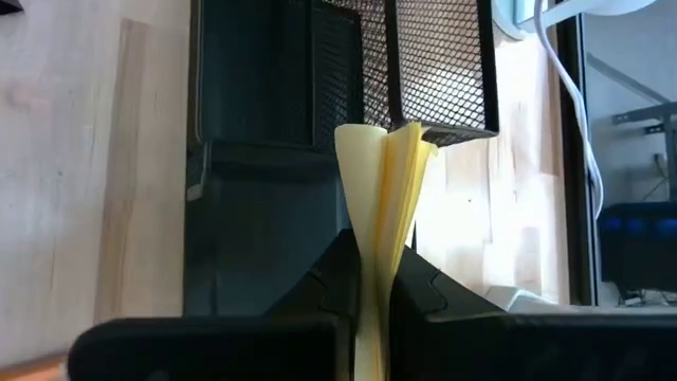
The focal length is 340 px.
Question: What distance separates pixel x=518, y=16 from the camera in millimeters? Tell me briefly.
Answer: Pixel x=518, y=16 sits 317 mm from the camera.

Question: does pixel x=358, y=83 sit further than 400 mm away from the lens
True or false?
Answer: false

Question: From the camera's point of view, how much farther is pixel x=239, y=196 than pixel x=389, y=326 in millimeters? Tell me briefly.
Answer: The range offset of pixel x=239, y=196 beyond pixel x=389, y=326 is 102 mm.

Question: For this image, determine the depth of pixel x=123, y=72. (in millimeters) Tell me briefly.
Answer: The distance between the lens and pixel x=123, y=72 is 159 mm.

